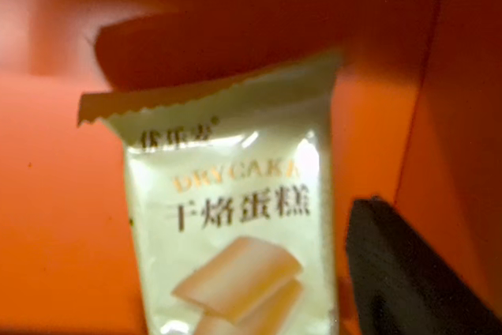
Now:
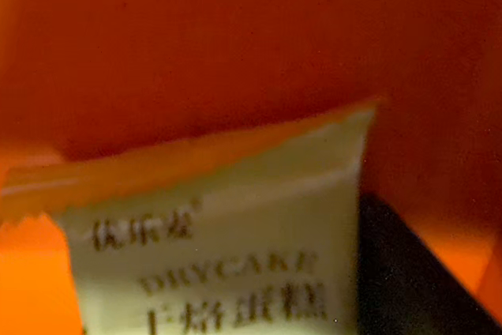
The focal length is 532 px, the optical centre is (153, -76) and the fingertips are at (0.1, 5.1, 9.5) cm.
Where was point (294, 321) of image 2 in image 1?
[285, 217]
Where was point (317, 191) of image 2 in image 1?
[301, 112]
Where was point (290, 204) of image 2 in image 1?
[282, 121]
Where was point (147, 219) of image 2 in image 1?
[179, 130]
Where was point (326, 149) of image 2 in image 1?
[305, 84]
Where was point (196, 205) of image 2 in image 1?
[215, 121]
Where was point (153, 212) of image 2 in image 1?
[184, 126]
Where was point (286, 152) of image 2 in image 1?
[277, 85]
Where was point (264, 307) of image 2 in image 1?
[263, 205]
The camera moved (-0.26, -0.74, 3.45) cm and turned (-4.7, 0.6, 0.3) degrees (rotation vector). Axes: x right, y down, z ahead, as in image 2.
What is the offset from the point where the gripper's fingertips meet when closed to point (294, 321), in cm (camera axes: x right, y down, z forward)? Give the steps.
Same point in image 1: (285, 217)
Lens distortion: small
Without the rotation = (285, 217) rotated by (4.7, -0.6, -0.3) degrees = (275, 161)
Parallax in y = 161 - 321 = -160 px
Pixels from centre = 161 - (-76) = 237 px
Depth = (focal length * move down - pixels from centre * move ahead) / parallax = (532 * (-0.74) - 237 * 3.45) / (-160) = (-393.68 - 817.65) / (-160) = -1211.33 / (-160) = 7.6 cm
Right of the camera ~ 2.0 cm
Down from the camera ~ 5.3 cm
Offset = (right, down, depth) - fingertips = (2.0, 5.3, 7.6) - (0.1, 5.1, 9.5) = (1.9, 0.2, -1.9) cm
Between the fingers? yes
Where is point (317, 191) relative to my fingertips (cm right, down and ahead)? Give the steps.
Same point in image 1: (301, 112)
Lens distortion: small
Without the rotation = (301, 112) rotated by (4.7, -0.6, -0.3) degrees = (292, 63)
Parallax in y = 63 - 191 = -128 px
Pixels from centre = 63 - (-76) = 139 px
Depth = (focal length * move down - pixels from centre * move ahead) / parallax = (532 * (-0.74) - 139 * 3.45) / (-128) = (-393.68 - 479.55) / (-128) = -873.23 / (-128) = 6.8 cm
Right of the camera ~ 2.1 cm
Down from the camera ~ 3.2 cm
Offset = (right, down, depth) - fingertips = (2.1, 3.2, 6.8) - (0.1, 5.1, 9.5) = (2.0, -1.9, -2.7) cm
Between the fingers? no
